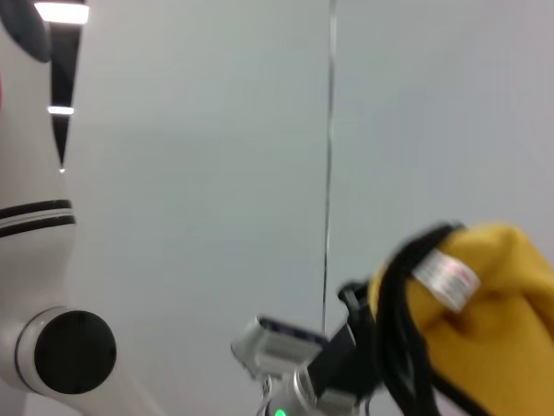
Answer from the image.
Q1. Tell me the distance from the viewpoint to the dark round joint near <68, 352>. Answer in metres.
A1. 0.426

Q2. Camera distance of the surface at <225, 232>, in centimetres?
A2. 81.3

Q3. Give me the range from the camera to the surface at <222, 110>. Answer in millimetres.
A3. 867

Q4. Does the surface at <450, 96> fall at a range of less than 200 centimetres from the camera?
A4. Yes.

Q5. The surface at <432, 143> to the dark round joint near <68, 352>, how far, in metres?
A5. 0.627

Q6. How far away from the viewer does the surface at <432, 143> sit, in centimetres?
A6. 86.2

